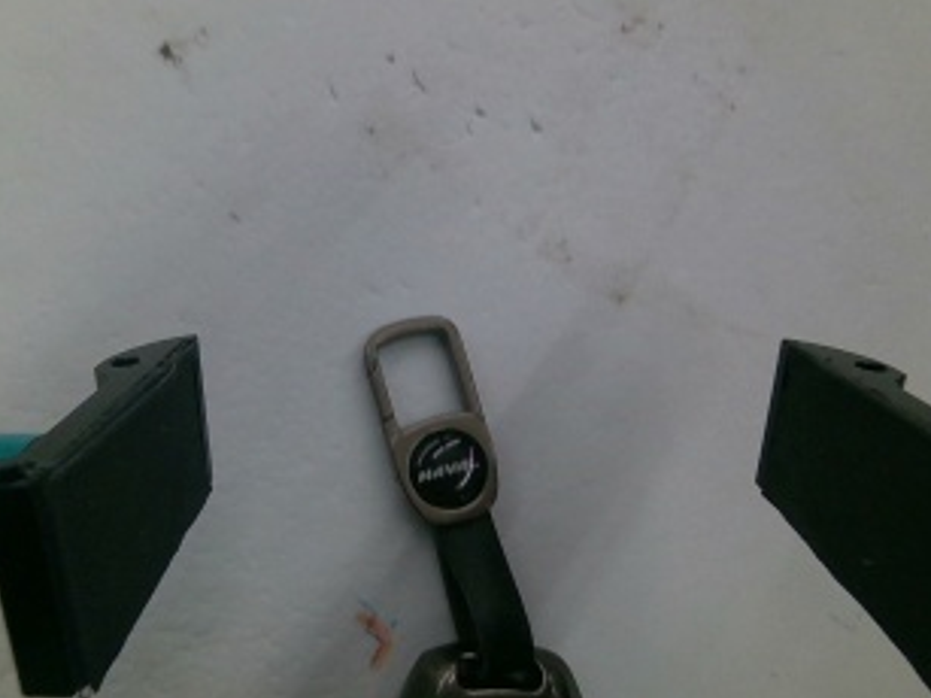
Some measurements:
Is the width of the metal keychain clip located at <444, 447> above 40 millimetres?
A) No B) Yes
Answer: A
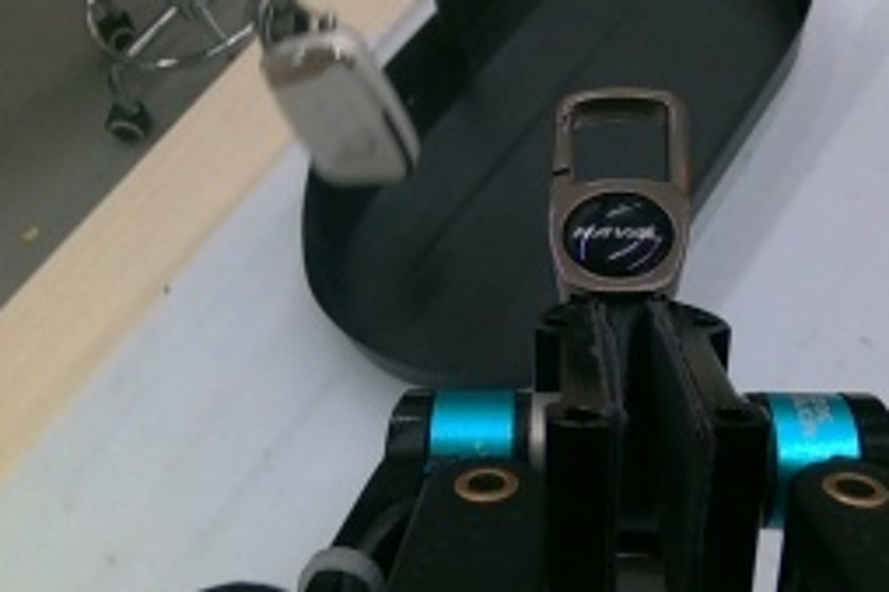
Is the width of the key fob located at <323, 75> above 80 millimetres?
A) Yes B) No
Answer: B
